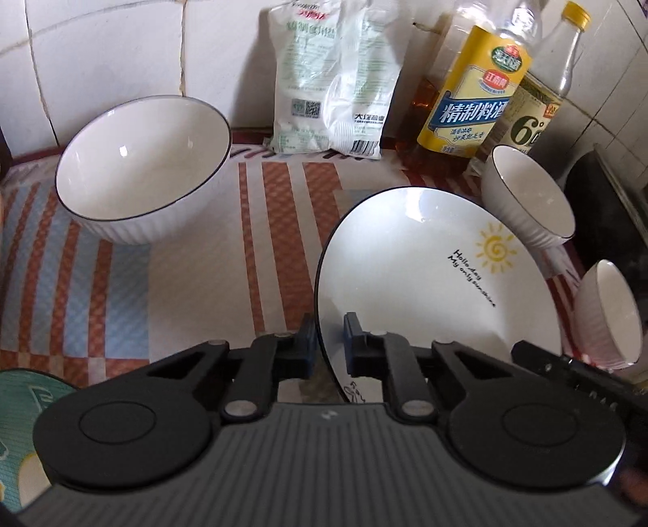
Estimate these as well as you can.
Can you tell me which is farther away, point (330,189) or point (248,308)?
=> point (330,189)
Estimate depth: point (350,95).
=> 21.3 cm
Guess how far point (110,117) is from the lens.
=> 15.0 cm
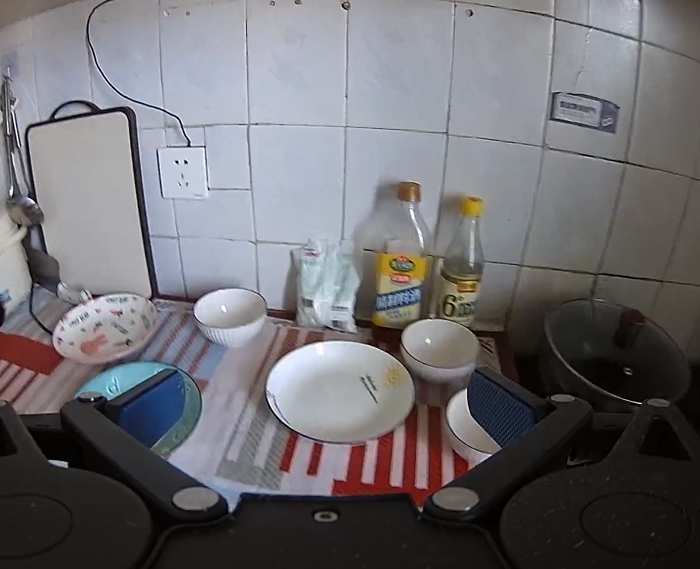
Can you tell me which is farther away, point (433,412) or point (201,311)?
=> point (201,311)
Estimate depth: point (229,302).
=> 68.9 cm
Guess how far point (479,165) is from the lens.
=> 59.1 cm
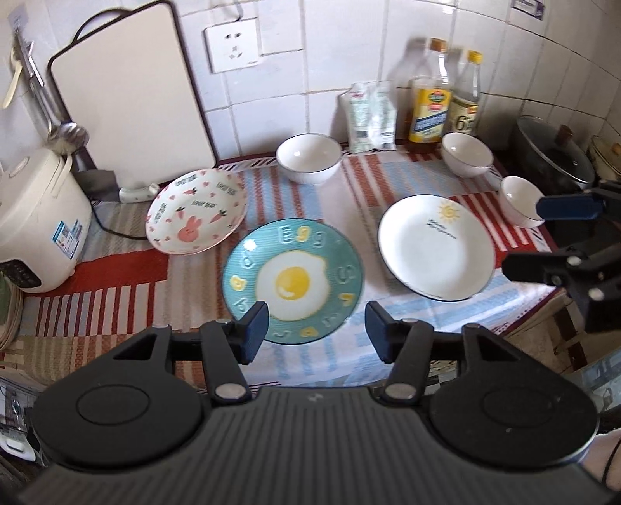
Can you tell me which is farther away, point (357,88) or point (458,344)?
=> point (357,88)
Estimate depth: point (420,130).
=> 52.7 cm
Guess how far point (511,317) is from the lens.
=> 42.4 cm
